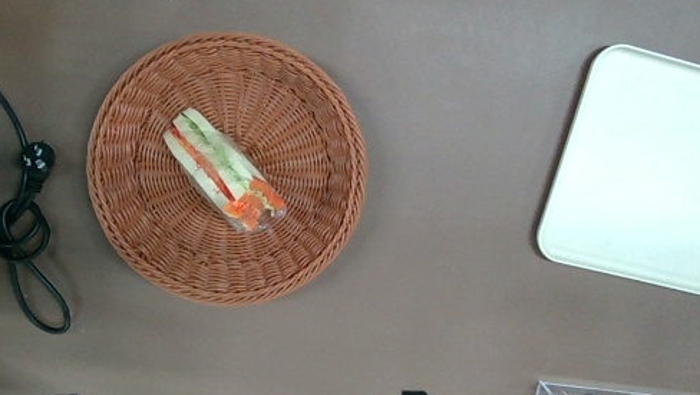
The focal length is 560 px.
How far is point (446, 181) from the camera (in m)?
0.660
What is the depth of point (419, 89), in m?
0.640
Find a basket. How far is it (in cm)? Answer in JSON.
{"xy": [260, 91], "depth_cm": 61.4}
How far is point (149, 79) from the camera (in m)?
0.579
